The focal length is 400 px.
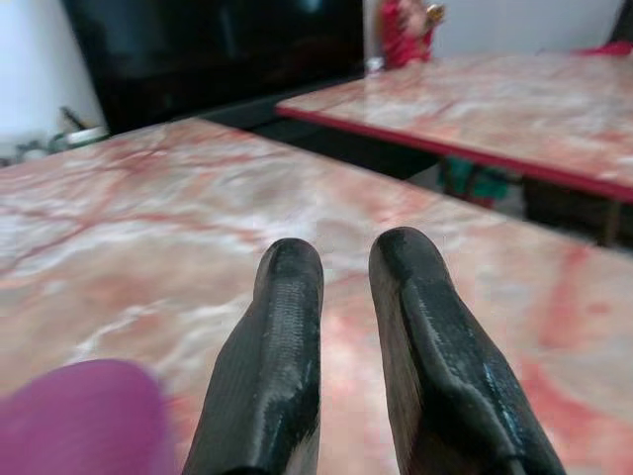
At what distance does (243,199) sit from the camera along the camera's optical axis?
1.542ft

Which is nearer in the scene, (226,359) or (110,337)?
(226,359)

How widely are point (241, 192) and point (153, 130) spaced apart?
0.405 metres

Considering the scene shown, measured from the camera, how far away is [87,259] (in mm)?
385

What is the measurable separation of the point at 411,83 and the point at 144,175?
70.7 centimetres

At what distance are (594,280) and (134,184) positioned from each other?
530 millimetres

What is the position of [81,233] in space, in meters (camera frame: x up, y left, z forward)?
(0.003, 0.261, 0.432)

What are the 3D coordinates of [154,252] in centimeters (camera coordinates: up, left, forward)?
(-1.7, 16.0, 38.5)

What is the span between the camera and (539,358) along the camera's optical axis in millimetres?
244

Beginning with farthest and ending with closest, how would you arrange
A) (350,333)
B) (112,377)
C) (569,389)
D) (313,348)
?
(350,333)
(569,389)
(112,377)
(313,348)

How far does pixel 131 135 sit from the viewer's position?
29.82 inches

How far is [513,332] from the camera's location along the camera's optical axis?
0.264 metres

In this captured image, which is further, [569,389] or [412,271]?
[569,389]

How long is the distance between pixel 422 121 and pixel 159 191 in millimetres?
467

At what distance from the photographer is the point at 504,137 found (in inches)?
24.15

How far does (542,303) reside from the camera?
28.5 cm

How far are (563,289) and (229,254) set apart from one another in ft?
0.915

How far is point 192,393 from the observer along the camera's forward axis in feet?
0.797

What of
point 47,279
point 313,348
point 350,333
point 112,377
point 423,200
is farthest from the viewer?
point 423,200

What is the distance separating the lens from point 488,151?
1.869 feet

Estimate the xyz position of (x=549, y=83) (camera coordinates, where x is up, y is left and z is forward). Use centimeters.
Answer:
(34.6, -52.3, 89.5)

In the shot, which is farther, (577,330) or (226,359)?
(577,330)

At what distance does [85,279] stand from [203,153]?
1.031ft
